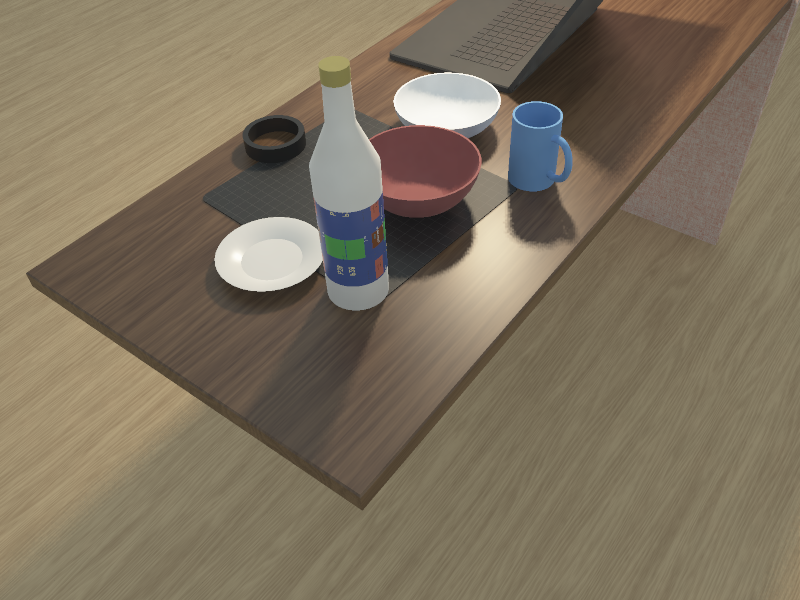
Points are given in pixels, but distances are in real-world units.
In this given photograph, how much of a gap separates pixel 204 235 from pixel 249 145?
0.178 m

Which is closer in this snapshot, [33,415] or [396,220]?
[396,220]

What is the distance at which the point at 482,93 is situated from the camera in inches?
47.06

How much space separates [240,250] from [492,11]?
0.754 meters

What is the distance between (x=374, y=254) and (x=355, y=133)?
15.1 cm

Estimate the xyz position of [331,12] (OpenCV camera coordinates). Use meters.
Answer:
(-0.259, -1.088, 2.899)

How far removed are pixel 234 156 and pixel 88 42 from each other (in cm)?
200.6

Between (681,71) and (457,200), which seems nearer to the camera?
(457,200)

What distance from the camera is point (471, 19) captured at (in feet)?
4.646

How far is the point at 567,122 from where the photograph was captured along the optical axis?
3.895ft

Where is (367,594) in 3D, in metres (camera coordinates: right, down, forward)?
(-0.056, 0.508, 1.321)

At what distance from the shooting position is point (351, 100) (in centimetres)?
75.3

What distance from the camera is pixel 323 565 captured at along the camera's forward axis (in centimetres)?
136.1

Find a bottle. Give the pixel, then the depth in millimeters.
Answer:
(348, 197), 798 millimeters

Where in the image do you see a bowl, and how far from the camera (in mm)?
[425,169], 1092 mm

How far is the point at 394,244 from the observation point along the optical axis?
1000mm

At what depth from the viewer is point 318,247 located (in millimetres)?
981

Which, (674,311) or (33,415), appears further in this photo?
(674,311)

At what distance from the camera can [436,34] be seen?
54.34 inches
